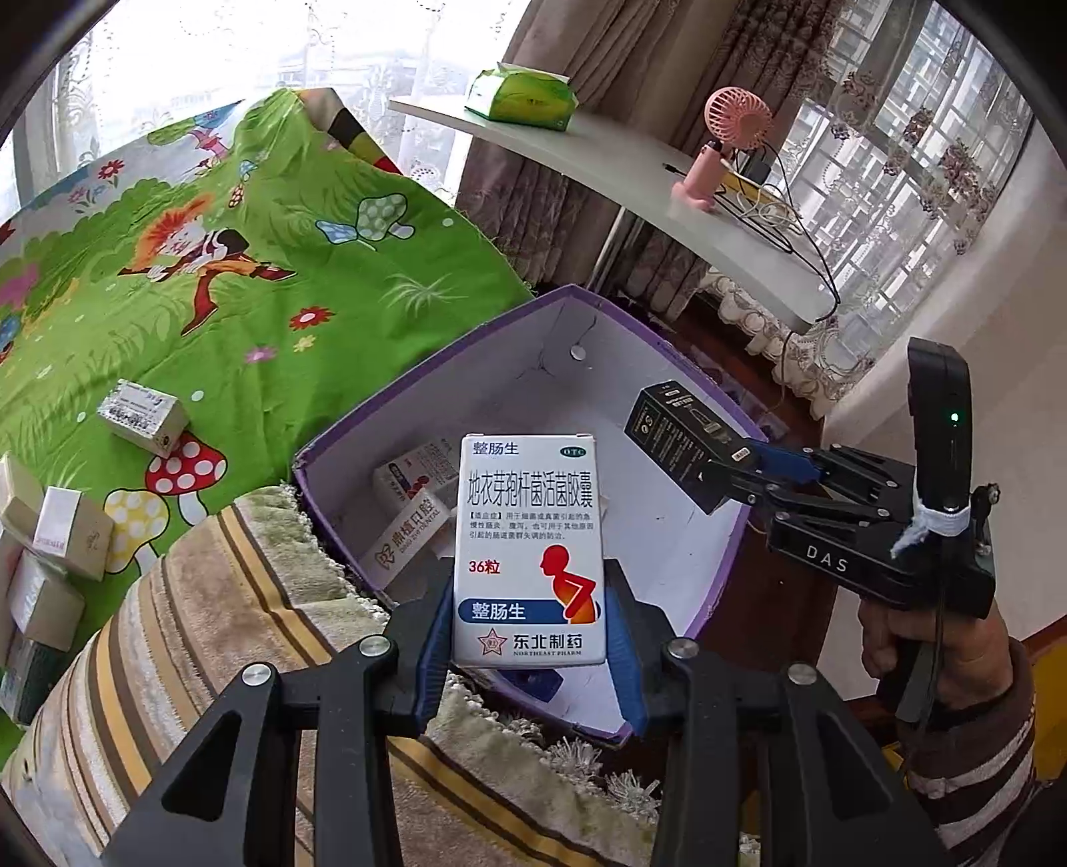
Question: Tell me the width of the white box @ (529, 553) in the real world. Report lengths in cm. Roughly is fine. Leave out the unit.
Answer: 4

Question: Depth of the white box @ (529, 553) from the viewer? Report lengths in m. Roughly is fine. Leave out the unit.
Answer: 0.11

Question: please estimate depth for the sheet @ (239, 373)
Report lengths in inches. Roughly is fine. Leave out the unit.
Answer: 9

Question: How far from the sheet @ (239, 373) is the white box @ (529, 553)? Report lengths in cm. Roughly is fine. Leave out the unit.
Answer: 25

